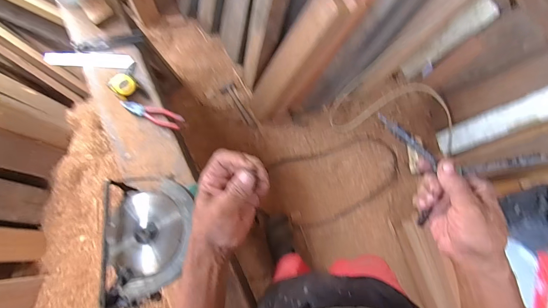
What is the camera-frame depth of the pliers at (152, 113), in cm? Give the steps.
Opposite edges: (120, 100), (181, 126)
Actual span across the line of sight ≈ 19.8 cm
Span in pixels = √((181 - 120)² + (126 - 100)²) = 66 px
Focal length ≈ 290 px
Depth = focal length × actual span / span in pixels = 290 × 19.8 / 66 = 87.0 cm
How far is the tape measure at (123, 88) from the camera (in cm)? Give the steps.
Opposite edges: (114, 75), (132, 94)
Actual span across the line of sight ≈ 8.0 cm
Span in pixels = √((132 - 114)² + (94 - 75)²) = 26 px
Depth = focal length × actual span / span in pixels = 290 × 8.0 / 26 = 89.2 cm
